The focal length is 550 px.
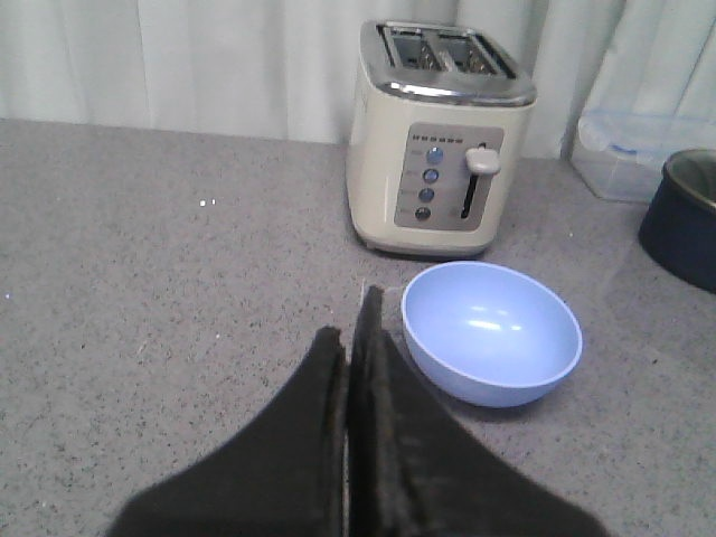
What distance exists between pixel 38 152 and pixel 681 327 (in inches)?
28.11

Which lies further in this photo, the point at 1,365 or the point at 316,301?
the point at 316,301

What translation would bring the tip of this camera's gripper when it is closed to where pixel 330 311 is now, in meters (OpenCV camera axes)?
(-0.024, 0.024, 0.365)

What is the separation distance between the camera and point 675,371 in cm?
46.5

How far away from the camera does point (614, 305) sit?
0.528 metres

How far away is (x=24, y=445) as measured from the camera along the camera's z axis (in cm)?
35.7

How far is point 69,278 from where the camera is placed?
19.15 inches

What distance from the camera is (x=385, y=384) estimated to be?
0.288 feet

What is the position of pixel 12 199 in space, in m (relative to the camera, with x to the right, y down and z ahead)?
(-0.357, -0.048, 0.575)

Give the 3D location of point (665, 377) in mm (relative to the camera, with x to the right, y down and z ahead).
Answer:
(252, 108, 458)

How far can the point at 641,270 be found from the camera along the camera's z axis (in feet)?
1.901

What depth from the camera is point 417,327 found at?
0.438 meters

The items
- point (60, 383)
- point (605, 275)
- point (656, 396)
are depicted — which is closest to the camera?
point (60, 383)

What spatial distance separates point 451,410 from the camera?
411 millimetres

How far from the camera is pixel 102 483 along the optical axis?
0.341 metres

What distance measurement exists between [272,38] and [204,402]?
0.463 m

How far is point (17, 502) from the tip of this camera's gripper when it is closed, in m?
0.314

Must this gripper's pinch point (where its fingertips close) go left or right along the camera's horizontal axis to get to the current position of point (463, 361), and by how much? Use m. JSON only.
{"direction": "right", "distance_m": 0.084}

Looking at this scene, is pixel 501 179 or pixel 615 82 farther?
pixel 615 82

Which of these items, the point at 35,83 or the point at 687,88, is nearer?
the point at 35,83

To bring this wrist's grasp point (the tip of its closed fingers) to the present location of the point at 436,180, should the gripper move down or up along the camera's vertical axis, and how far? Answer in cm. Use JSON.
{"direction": "up", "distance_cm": 9.1}

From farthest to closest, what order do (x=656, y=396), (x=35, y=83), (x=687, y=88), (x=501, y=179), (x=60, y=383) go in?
(x=687, y=88) > (x=35, y=83) > (x=501, y=179) > (x=656, y=396) > (x=60, y=383)

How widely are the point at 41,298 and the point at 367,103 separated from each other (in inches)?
12.60

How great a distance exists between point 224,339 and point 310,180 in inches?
10.80

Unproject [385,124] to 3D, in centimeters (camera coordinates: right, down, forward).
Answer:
(2.3, -10.3, 46.8)

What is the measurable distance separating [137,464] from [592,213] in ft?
1.824

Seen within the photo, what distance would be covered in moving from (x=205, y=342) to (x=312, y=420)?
15.22 inches
